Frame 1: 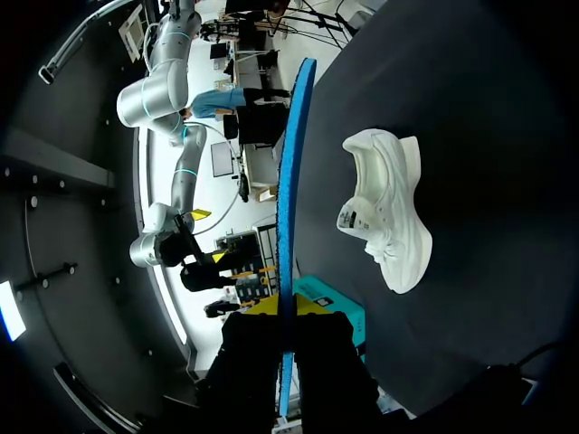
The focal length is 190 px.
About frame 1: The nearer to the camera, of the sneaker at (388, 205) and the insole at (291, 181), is the insole.
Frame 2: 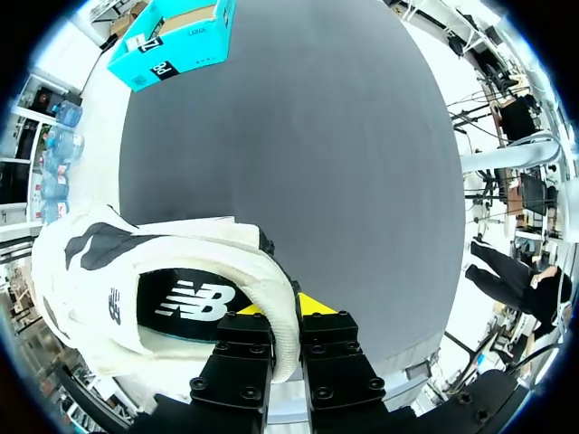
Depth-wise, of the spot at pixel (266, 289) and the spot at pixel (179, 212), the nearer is the spot at pixel (266, 289).
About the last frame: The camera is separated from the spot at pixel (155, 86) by 12.5 inches.
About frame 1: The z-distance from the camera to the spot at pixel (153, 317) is 92.5 inches.
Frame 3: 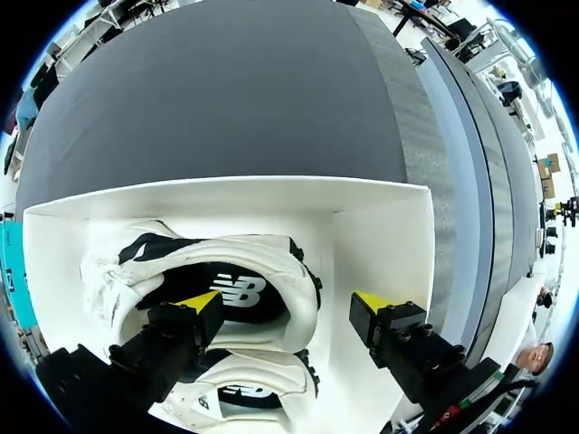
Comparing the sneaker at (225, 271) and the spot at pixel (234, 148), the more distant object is the spot at pixel (234, 148).
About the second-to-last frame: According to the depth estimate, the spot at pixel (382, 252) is 15.6 inches from the camera.
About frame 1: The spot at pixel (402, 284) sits 10.8 inches from the camera.
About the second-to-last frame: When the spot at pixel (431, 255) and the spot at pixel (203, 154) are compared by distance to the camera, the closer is the spot at pixel (203, 154).
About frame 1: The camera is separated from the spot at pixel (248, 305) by 104.3 inches.
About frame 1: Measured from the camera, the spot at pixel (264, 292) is 113.7 inches away.
